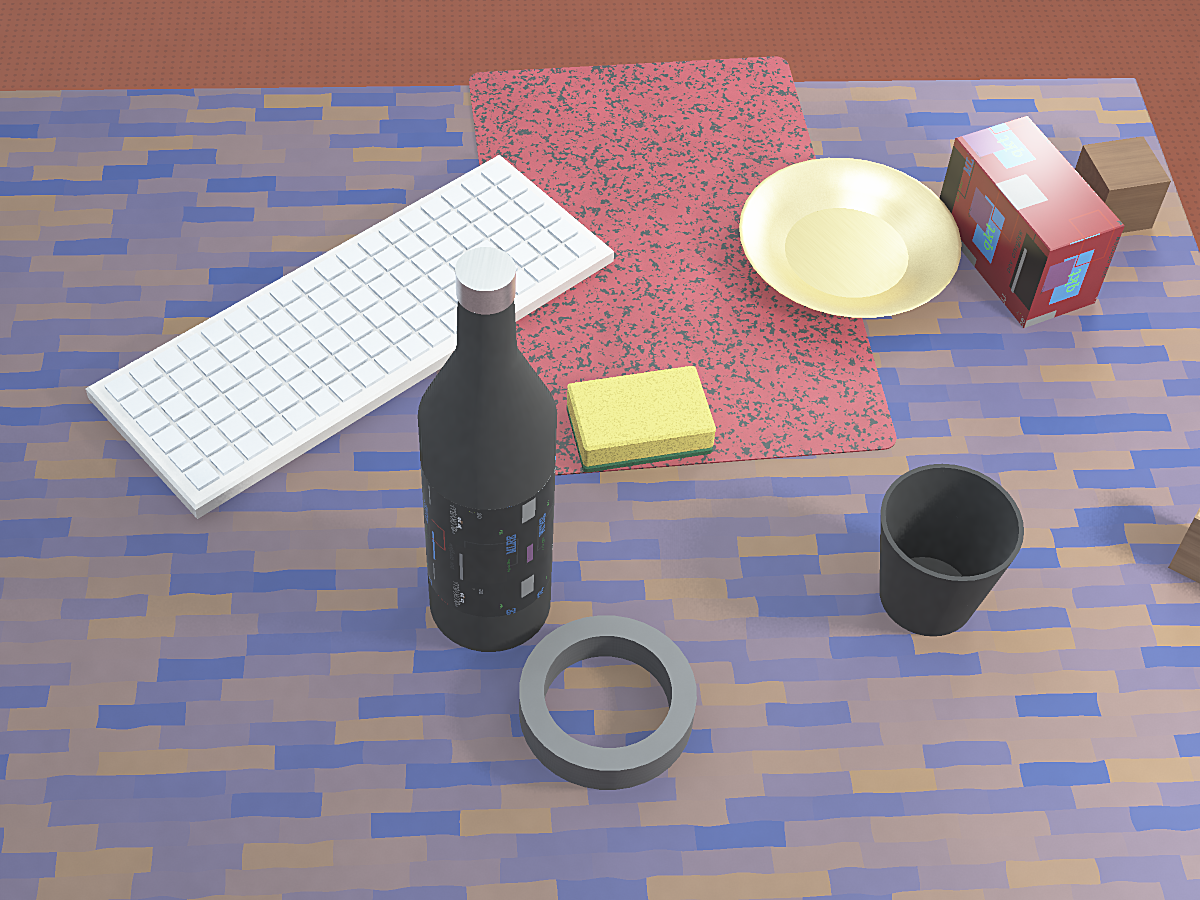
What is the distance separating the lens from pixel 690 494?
1179mm

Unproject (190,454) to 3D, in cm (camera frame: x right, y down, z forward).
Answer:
(-26.5, 0.3, 115.9)

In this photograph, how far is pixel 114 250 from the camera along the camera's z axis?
4.237 feet

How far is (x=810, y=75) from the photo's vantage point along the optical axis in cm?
259.1

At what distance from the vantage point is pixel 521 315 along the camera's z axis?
126.1 cm

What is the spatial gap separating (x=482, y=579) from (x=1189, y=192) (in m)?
1.741

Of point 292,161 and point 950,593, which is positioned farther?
point 292,161

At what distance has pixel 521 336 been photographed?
1255 millimetres

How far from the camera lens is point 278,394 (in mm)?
1193

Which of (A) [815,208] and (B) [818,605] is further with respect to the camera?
(A) [815,208]

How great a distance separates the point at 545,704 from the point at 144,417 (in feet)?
1.119

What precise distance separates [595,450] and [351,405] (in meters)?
0.168

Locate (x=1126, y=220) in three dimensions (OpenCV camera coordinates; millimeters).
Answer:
(392, -171, 1334)

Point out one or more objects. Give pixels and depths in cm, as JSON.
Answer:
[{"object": "sponge", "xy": [640, 419], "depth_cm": 117.9}, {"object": "plate", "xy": [850, 237], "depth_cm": 132.2}]

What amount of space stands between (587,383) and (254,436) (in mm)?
222

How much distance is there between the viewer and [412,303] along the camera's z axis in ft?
4.092

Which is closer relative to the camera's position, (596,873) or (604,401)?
(596,873)

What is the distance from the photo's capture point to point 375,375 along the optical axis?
1.206 metres
